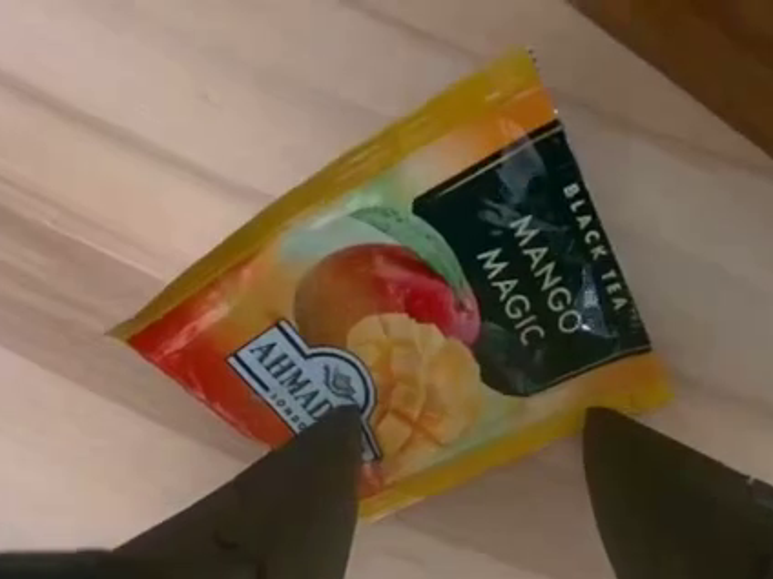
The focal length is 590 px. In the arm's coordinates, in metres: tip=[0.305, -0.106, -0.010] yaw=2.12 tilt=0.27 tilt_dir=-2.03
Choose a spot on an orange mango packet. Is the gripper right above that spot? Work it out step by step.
Orange mango packet: at (412, 297)
Where the gripper would land: (477, 431)
Gap right in the image ≈ -0.009 m
Gap up in the image ≈ 0.025 m
Image right, in the arm's axes = (cos(yaw), sin(yaw)) = (cos(2.12), sin(2.12)) = (-0.522, 0.853)
Image up, in the arm's axes = (-sin(yaw), cos(yaw)) = (-0.853, -0.522)
Move = gap right · image right + gap up · image up = -0.009 · (-0.522, 0.853) + 0.025 · (-0.853, -0.522) = (-0.017, -0.021) m
Target = tip + move = (0.305, -0.106) + (-0.017, -0.021) = (0.288, -0.127) m
Length of the move = √((-0.017)² + (-0.021)²) = 0.027 m
Lined up (within 0.02 m)? 0.027 ≥ 0.02, so no
